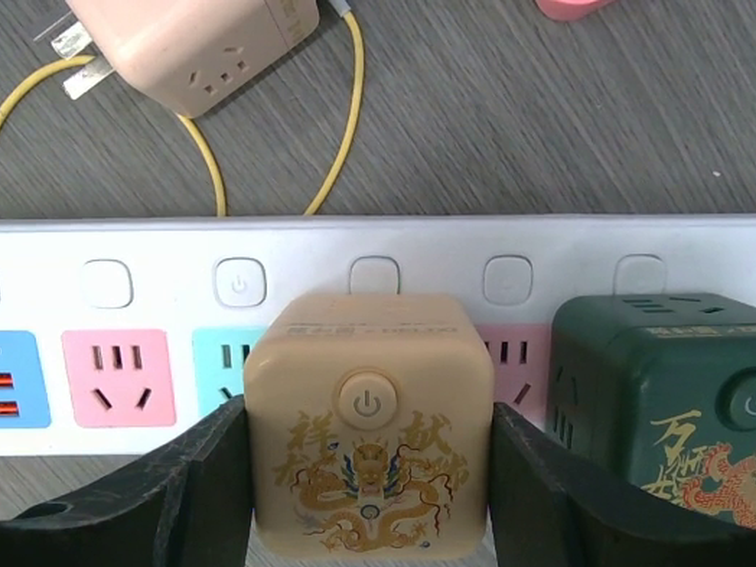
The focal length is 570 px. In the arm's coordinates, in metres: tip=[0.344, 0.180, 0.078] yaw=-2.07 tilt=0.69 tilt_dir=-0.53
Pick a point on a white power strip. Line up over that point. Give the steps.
White power strip: at (15, 289)
Where the gripper would land: (374, 413)
Gap right in the image ≈ -0.111 m
Gap up in the image ≈ 0.030 m
Image right, in the arm's axes = (cos(yaw), sin(yaw)) = (cos(-2.07), sin(-2.07)) = (-0.479, -0.878)
Image up, in the arm's axes = (-sin(yaw), cos(yaw)) = (0.878, -0.479)
Move = gap right · image right + gap up · image up = -0.111 · (-0.479, -0.878) + 0.030 · (0.878, -0.479) = (0.080, 0.083) m
Target = tip + move = (0.344, 0.180) + (0.080, 0.083) = (0.424, 0.263) m
Distance to move = √(0.080² + 0.083²) = 0.115 m
Lined up before the move (within 0.02 m)? 0.115 ≥ 0.02, so no
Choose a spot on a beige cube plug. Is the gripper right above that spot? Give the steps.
Beige cube plug: at (368, 388)
Where the gripper would land: (374, 413)
Gap right in the image ≈ -0.001 m
Gap up in the image ≈ 0.014 m
Image right, in the arm's axes = (cos(yaw), sin(yaw)) = (cos(-2.07), sin(-2.07)) = (-0.479, -0.878)
Image up, in the arm's axes = (-sin(yaw), cos(yaw)) = (0.878, -0.479)
Move = gap right · image right + gap up · image up = -0.001 · (-0.479, -0.878) + 0.014 · (0.878, -0.479) = (0.013, -0.006) m
Target = tip + move = (0.344, 0.180) + (0.013, -0.006) = (0.357, 0.174) m
Distance to move = √(0.013² + (-0.006)²) = 0.014 m
Lined up (within 0.02 m)? 0.014 < 0.02, so yes
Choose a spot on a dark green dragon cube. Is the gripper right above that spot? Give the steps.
Dark green dragon cube: at (701, 396)
Where the gripper would land: (374, 413)
Gap right in the image ≈ 0.073 m
Gap up in the image ≈ 0.012 m
Image right, in the arm's axes = (cos(yaw), sin(yaw)) = (cos(-2.07), sin(-2.07)) = (-0.479, -0.878)
Image up, in the arm's axes = (-sin(yaw), cos(yaw)) = (0.878, -0.479)
Move = gap right · image right + gap up · image up = 0.073 · (-0.479, -0.878) + 0.012 · (0.878, -0.479) = (-0.024, -0.070) m
Target = tip + move = (0.344, 0.180) + (-0.024, -0.070) = (0.320, 0.110) m
Distance to move = √((-0.024)² + (-0.070)²) = 0.074 m
Lined up (within 0.02 m)? 0.074 ≥ 0.02, so no
